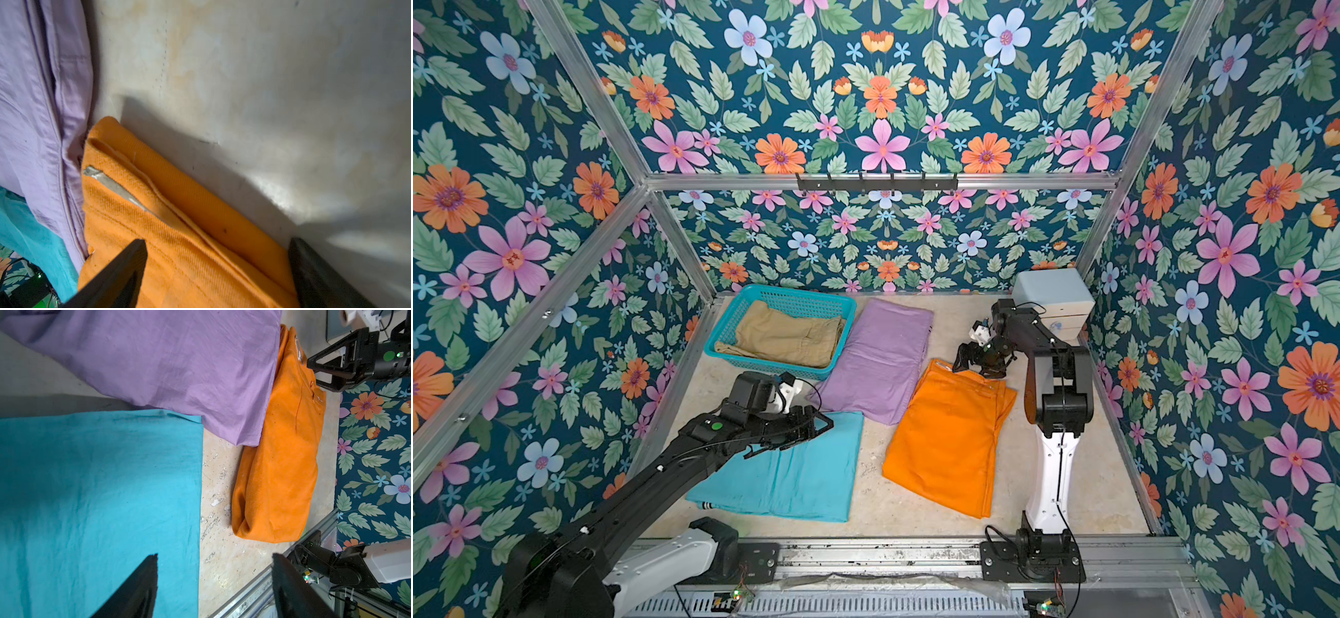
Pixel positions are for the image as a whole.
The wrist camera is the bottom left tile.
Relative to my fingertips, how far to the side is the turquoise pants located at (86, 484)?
10 cm to the left
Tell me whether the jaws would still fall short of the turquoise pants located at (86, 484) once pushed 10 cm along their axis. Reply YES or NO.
NO
